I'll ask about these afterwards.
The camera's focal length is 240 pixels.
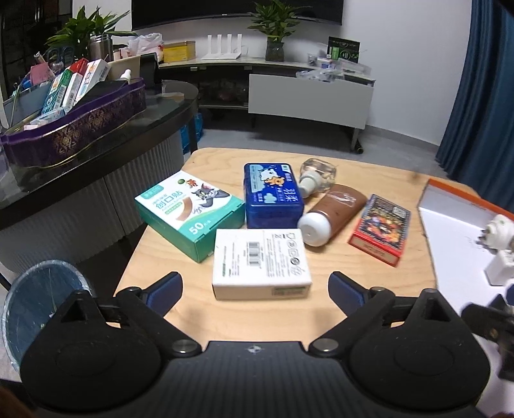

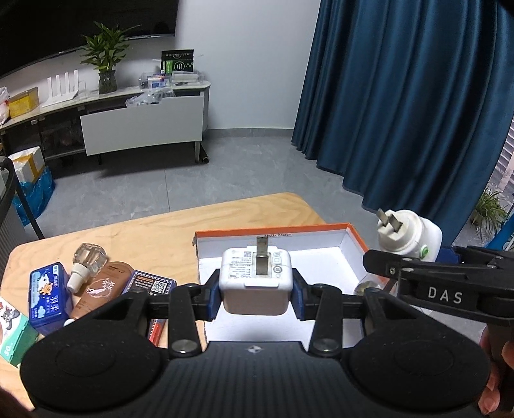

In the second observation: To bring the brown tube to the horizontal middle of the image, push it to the right.
